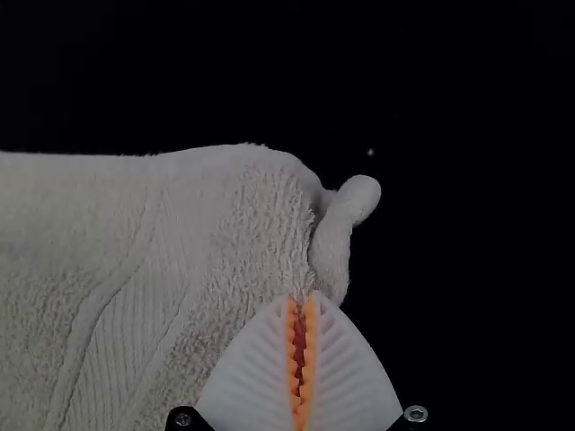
- Give the depth of the spot at pixel [119, 153] relative to the camera. I need it in centimeters. Format: JSON
- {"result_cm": 20.0}
- Can you tell how far the spot at pixel [44, 152] is from the camera in centimeters? Format: JSON
- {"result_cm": 20.0}
- If I drew a straight line from the spot at pixel [119, 153] to the spot at pixel [44, 152], how long would it be in centimeters? Format: JSON
- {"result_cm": 4.0}
